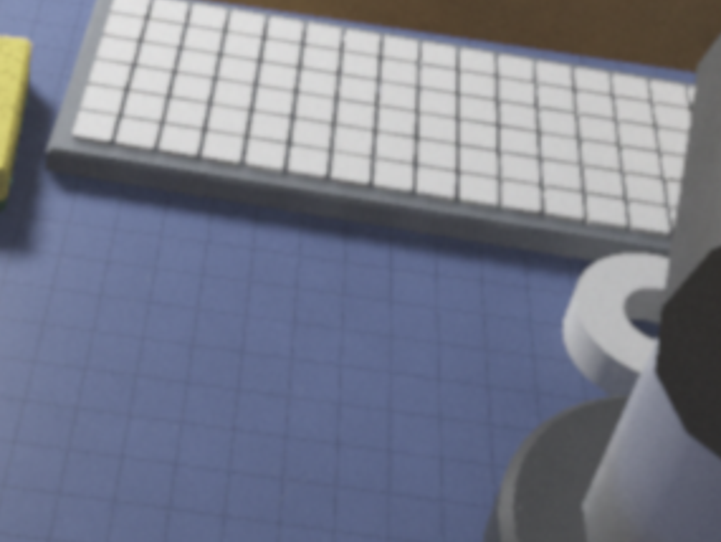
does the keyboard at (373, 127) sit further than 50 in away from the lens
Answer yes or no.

no

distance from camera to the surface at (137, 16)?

28.1 in

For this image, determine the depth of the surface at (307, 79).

27.5 in

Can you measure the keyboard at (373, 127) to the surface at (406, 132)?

0.6 in

